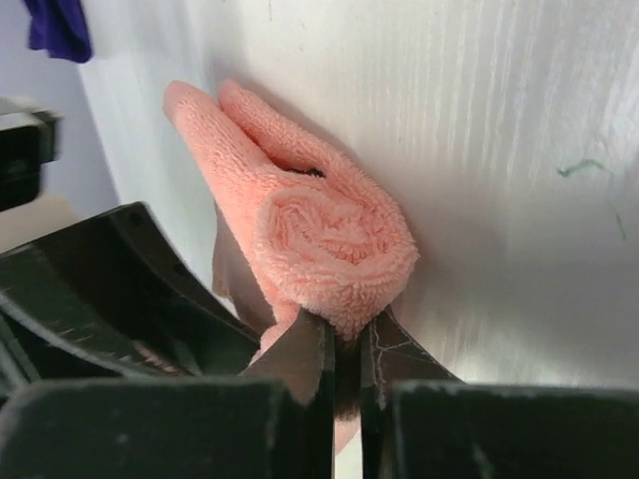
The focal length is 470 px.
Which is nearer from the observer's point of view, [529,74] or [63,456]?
[63,456]

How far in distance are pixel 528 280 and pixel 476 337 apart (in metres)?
0.03

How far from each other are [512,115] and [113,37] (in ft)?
1.17

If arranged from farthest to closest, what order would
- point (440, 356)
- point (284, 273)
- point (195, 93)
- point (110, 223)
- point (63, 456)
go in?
point (110, 223), point (195, 93), point (440, 356), point (284, 273), point (63, 456)

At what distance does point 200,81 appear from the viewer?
24.2 cm

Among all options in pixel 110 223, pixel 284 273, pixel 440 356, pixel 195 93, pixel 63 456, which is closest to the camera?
pixel 63 456

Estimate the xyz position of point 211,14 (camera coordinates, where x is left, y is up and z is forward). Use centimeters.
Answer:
(4.7, 9.8, 20.6)

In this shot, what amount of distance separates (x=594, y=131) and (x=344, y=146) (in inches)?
3.29

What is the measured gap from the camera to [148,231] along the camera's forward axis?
22.6cm

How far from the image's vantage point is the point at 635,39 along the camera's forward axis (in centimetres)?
7.2

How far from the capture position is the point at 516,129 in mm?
97

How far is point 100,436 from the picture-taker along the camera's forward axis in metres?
0.03

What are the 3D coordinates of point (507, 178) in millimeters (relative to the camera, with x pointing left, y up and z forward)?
(-43, 14, 103)

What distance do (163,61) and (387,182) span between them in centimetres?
20.2

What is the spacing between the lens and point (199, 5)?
0.700 ft

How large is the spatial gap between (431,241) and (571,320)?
0.145 ft

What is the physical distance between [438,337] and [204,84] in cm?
17.3

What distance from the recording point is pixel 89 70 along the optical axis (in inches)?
19.26

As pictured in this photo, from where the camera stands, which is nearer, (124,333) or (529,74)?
(529,74)

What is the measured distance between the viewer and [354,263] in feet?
0.41

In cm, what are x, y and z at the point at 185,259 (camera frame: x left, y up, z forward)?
(11.6, -1.7, 41.6)

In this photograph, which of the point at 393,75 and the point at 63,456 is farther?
the point at 393,75

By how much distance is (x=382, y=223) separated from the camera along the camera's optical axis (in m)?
0.14
